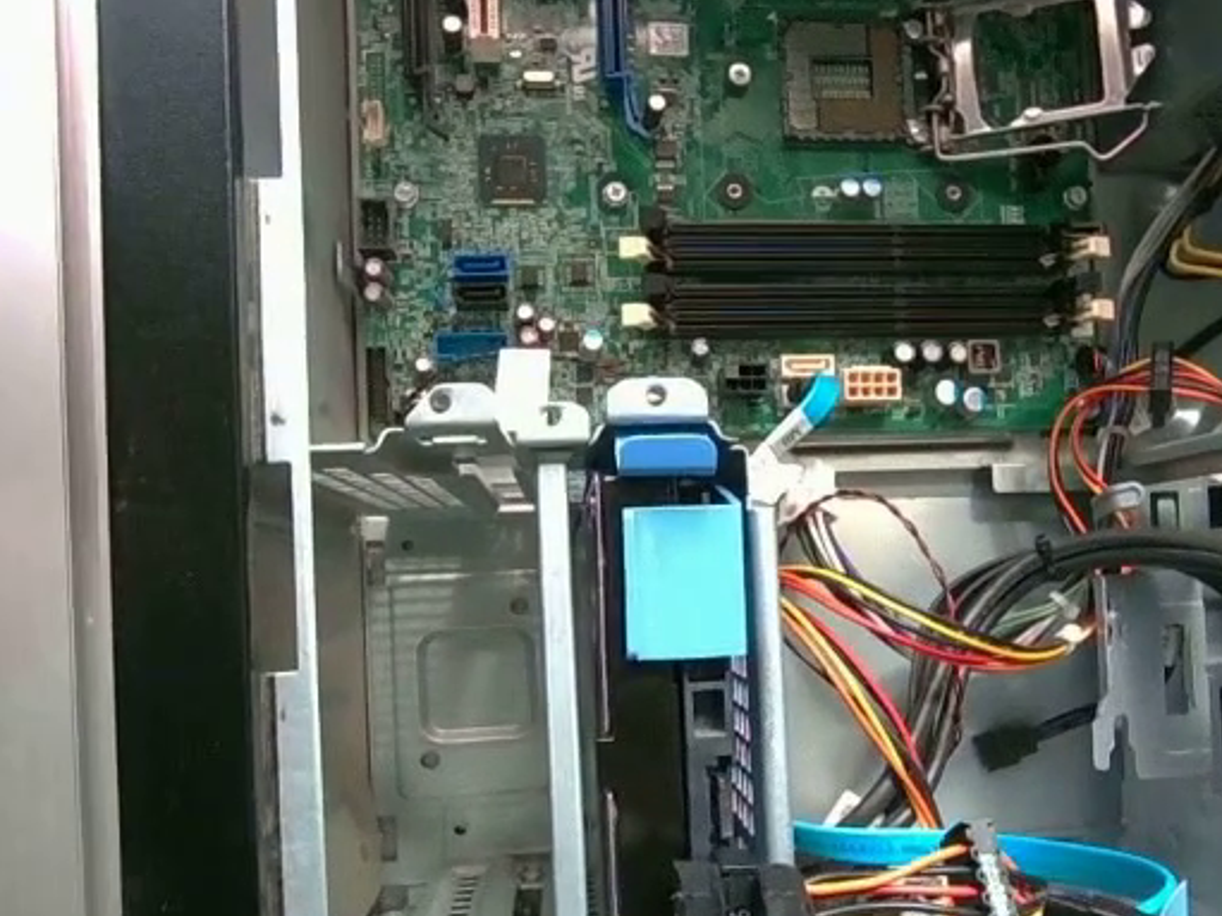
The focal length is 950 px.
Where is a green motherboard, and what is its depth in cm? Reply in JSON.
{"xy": [498, 149], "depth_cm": 29.9}
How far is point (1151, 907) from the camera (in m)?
0.148
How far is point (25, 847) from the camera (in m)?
0.294
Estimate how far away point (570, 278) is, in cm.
29.9
